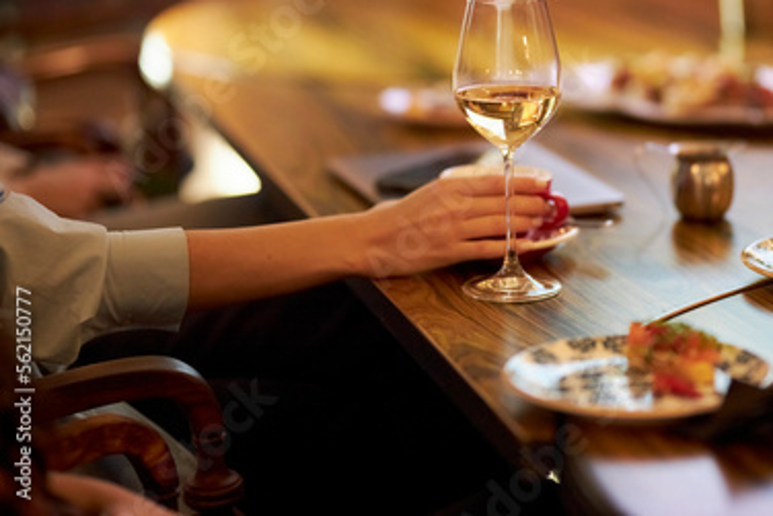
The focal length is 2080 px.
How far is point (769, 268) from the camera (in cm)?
138.3
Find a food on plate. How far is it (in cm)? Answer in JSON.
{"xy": [691, 83], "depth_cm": 196.2}
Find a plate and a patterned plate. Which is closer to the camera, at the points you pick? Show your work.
Plate: at (737, 116), depth ≈ 189.3 cm
Patterned plate: at (613, 381), depth ≈ 119.9 cm
Depths: 119.9 < 189.3
Closer to the camera: patterned plate
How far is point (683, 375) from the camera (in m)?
1.184
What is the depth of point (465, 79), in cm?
138.1
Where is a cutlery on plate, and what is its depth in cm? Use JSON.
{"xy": [712, 301], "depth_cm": 135.9}
